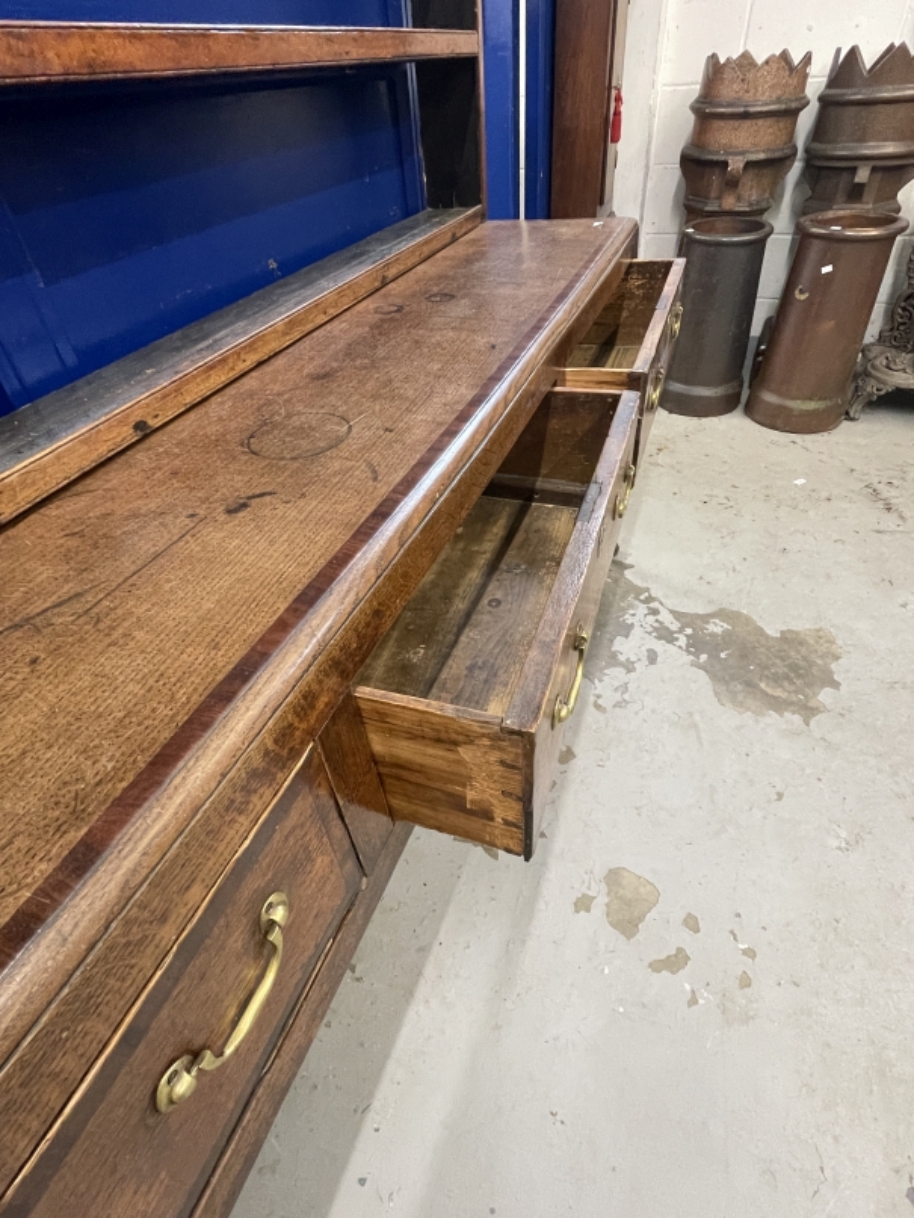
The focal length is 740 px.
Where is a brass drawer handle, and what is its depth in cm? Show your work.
Pixel: (207, 1060)
Opposite edges: (169, 1111), (287, 898)
Span in the image = sqrt((287 - 169)**2 + (1111 - 898)**2) = 244 px
Real span ~ 10.4 cm
Distance from the camera = focal length * real span / span in the image = 740 * 10.4 / 244 = 31.5 cm
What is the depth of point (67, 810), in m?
0.280
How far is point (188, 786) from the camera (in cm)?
28.7
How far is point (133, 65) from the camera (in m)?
0.411
